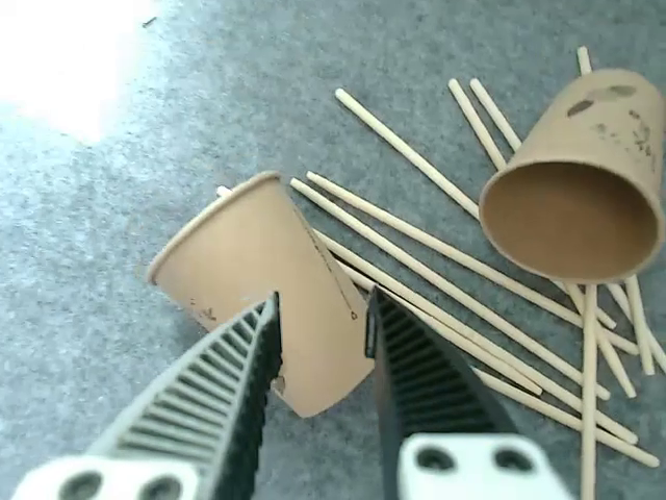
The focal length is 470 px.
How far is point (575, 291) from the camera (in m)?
0.241
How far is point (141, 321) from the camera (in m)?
0.226
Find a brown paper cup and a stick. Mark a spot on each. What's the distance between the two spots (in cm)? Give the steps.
Brown paper cup: at (572, 210), depth: about 24.6 cm
Stick: at (346, 254), depth: about 23.6 cm
Gap in the image plane: about 12.0 cm
Depth gap = 24.6 - 23.6 = 1.0 cm
Distance = sqrt(gap in the image plane^2 + depth gap^2) = sqrt(12.0^2 + 1.0^2) = 12.0 cm
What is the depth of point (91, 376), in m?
0.218
